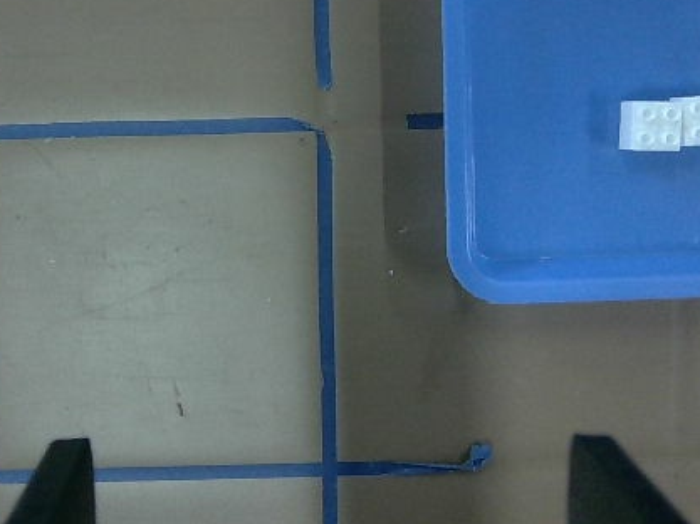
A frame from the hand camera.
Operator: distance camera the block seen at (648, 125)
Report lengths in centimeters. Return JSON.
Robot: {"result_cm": 50.5}
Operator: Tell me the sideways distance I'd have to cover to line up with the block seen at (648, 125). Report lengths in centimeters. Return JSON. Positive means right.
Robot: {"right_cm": 22.8}
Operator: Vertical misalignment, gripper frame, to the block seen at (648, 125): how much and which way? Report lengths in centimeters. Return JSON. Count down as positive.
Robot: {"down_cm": -4.5}
